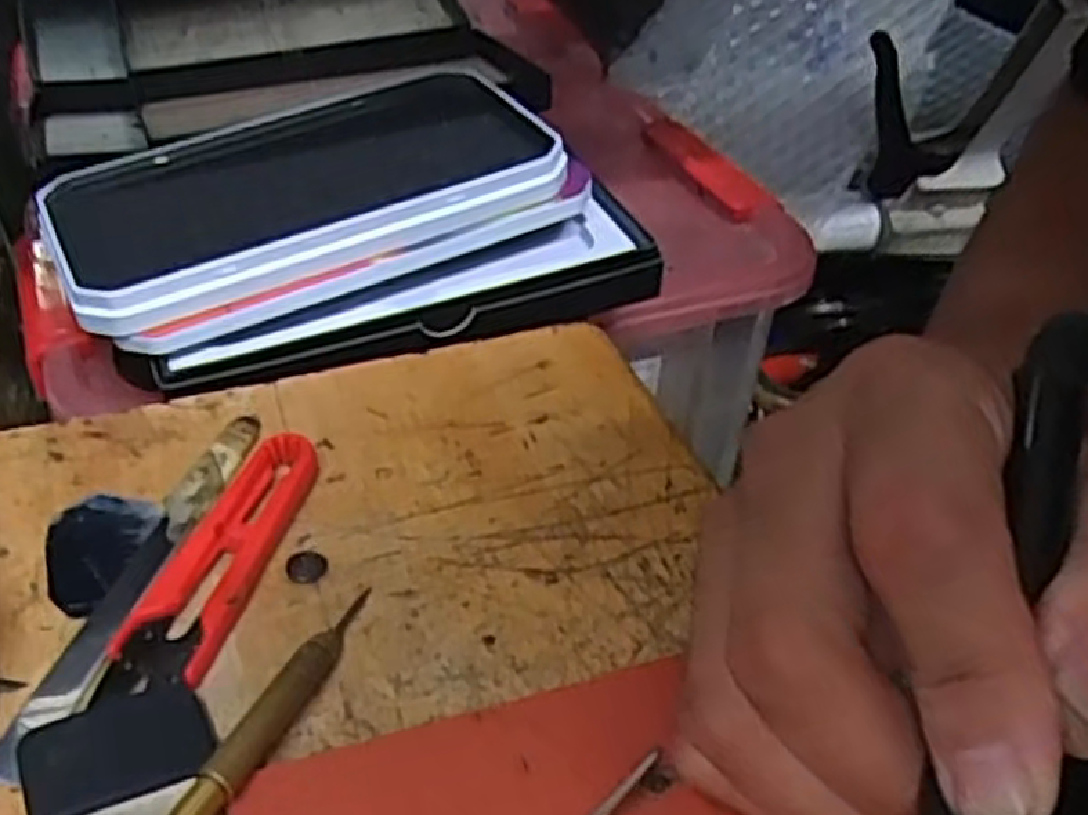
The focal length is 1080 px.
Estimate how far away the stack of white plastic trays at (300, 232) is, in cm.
40.1
